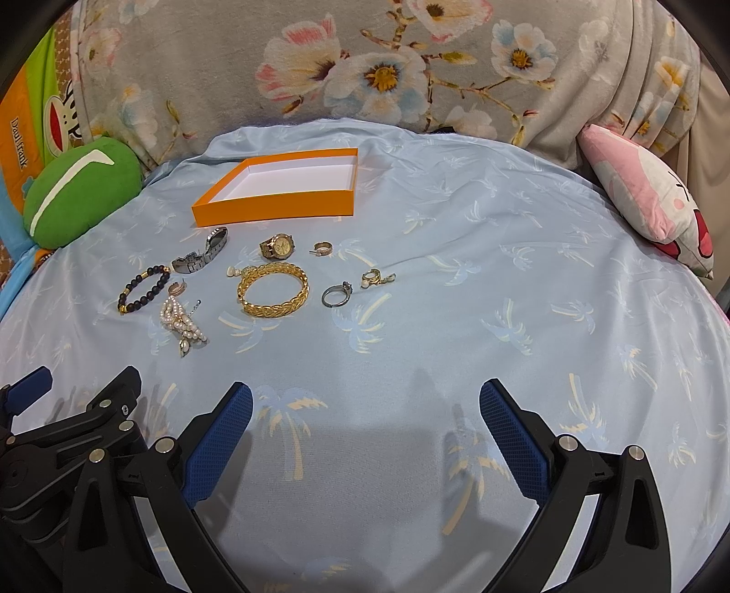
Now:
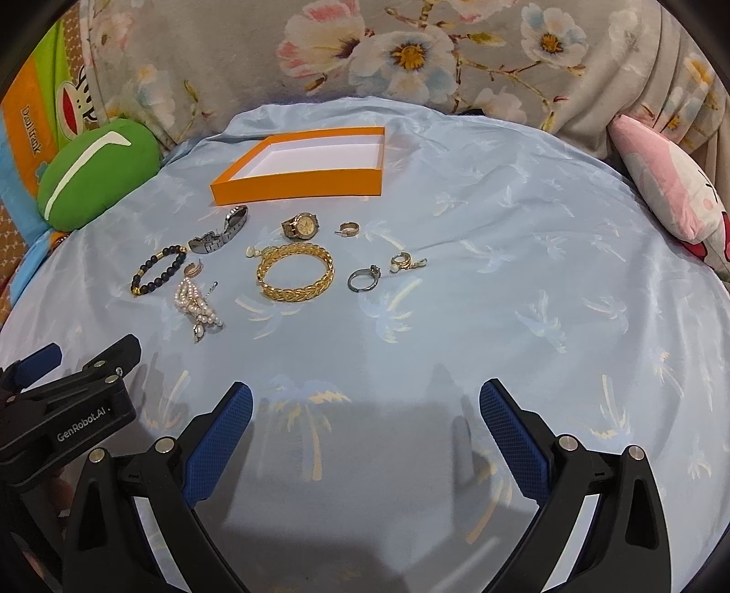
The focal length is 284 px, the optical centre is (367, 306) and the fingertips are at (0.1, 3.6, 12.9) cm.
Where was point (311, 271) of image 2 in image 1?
[287, 289]
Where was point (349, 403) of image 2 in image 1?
[326, 409]
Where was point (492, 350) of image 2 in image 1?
[460, 356]
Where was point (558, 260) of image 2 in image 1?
[524, 269]
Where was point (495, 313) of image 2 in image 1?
[461, 321]
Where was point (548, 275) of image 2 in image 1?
[515, 284]
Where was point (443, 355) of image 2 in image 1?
[413, 363]
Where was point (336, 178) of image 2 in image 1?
[311, 200]
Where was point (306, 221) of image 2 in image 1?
[282, 242]
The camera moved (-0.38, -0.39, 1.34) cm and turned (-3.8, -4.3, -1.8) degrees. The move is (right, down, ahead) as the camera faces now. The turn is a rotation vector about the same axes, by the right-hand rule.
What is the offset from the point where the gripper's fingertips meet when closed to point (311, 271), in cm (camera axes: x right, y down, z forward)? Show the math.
Match in image 1: (287, 289)
Lens distortion: small
With the camera's turn undone = (287, 289) rotated by (3.8, 4.3, 1.8) degrees = (310, 268)
Disparity in y = 268 - 271 = -3 px, too small to triangulate
Depth: about 20.7 cm
Right of the camera = (x - centre x) * depth / focal length = (311 - 367) * 20.7 / 284 = -4.1 cm
Down from the camera = (y - centre y) * depth / focal length = (271 - 306) * 20.7 / 284 = -2.6 cm
From the fingertips = (right, down, depth) - fingertips = (-4.1, -2.6, 20.7) - (0.1, 3.6, 12.9) = (-4.2, -6.2, 7.8) cm
Would closing now pinch that exact spot? no
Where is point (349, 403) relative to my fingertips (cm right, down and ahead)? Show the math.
Match in image 1: (326, 409)
Lens distortion: too large to triangulate
Depth: about 13.7 cm
Right of the camera: about -0.9 cm
Down from the camera: about 4.9 cm
From the fingertips = (right, down, depth) - fingertips = (-0.9, 4.9, 13.7) - (0.1, 3.6, 12.9) = (-1.0, 1.3, 0.8) cm
Would closing now pinch that exact spot? maybe
